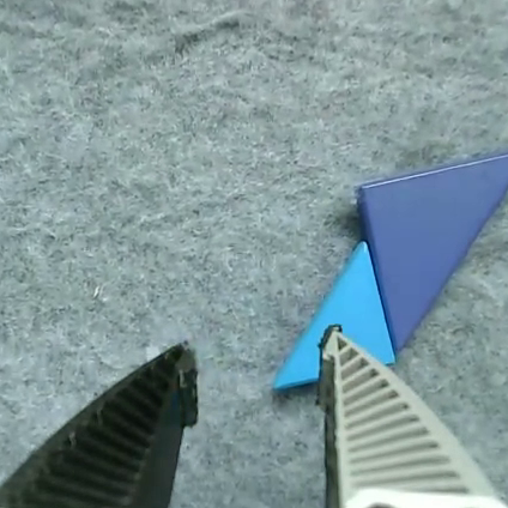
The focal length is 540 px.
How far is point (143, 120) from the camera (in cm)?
16.1
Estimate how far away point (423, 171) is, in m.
0.146
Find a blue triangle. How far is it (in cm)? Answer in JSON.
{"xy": [423, 218], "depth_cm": 14.6}
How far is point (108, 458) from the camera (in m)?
0.093
